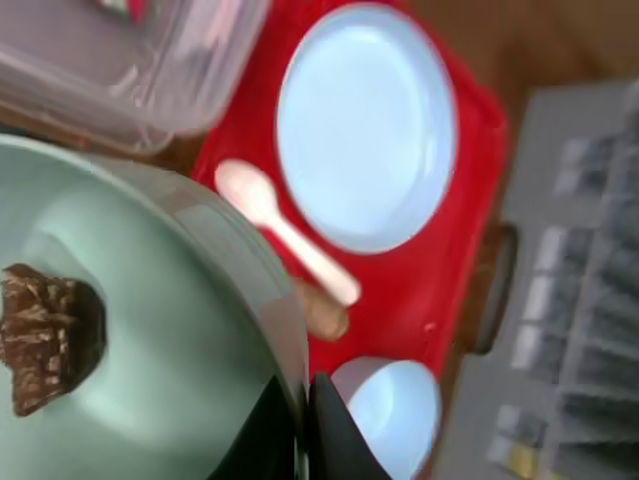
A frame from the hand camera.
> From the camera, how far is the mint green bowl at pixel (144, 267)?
About 11.6 centimetres from the camera.
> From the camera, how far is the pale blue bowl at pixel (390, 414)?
About 40.1 centimetres from the camera.
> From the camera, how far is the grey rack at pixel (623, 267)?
About 59.0 centimetres from the camera.
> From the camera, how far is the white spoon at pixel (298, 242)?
About 32.1 centimetres from the camera.
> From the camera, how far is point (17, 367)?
About 11.4 centimetres from the camera.
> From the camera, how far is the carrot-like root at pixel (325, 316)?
About 31.3 centimetres from the camera.
